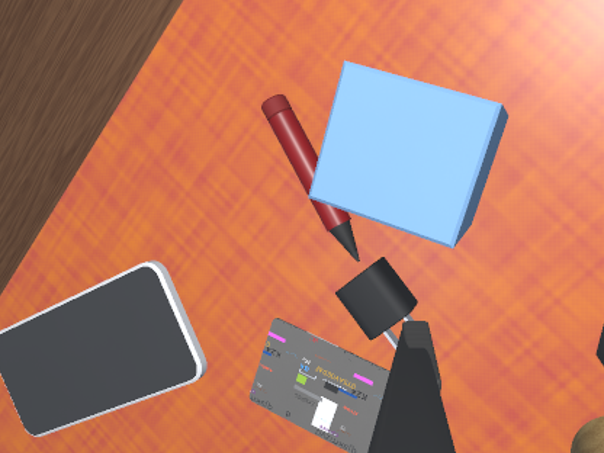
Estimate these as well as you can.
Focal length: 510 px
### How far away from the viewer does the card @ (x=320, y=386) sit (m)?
Roughly 0.277 metres.

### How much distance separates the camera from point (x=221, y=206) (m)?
Roughly 0.287 metres.

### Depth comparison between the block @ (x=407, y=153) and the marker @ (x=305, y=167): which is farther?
The marker.

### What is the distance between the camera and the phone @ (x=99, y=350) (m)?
Roughly 0.328 metres.

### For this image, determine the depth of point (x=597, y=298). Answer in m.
Roughly 0.213 metres.

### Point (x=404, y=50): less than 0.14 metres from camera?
Nope.

